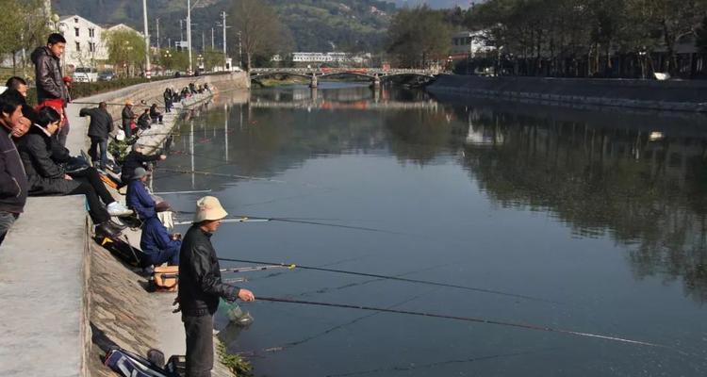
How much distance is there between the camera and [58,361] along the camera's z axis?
13.7 ft

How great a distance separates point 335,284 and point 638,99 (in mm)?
48459

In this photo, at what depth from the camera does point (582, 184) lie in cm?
2081

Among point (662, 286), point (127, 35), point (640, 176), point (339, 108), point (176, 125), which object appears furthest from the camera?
point (127, 35)

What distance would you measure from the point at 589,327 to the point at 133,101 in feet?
98.5

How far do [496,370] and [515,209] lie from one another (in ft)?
30.0

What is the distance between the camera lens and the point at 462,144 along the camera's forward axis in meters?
32.0

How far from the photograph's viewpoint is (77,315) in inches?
190

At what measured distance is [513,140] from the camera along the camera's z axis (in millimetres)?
33312

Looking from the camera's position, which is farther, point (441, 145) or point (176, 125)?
point (176, 125)

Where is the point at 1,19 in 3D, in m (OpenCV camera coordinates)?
(-14.62, -7.03, 31.05)

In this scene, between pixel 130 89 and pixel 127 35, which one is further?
pixel 127 35

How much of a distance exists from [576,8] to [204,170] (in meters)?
53.2

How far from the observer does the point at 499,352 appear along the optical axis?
8.77 metres

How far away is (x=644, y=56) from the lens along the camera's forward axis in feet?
218

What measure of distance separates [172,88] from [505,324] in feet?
158

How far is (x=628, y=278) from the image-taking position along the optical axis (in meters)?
11.9

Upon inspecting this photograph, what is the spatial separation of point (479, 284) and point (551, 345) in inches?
95.0

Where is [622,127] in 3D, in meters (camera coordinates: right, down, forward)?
(14.31, -3.23, 39.75)

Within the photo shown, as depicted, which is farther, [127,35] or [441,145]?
[127,35]

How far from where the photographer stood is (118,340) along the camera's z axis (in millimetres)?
6785

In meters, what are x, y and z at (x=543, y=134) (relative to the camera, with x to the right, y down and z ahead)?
(9.29, -2.65, 36.56)

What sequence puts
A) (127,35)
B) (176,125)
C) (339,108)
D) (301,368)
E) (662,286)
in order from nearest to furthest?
1. (301,368)
2. (662,286)
3. (176,125)
4. (339,108)
5. (127,35)
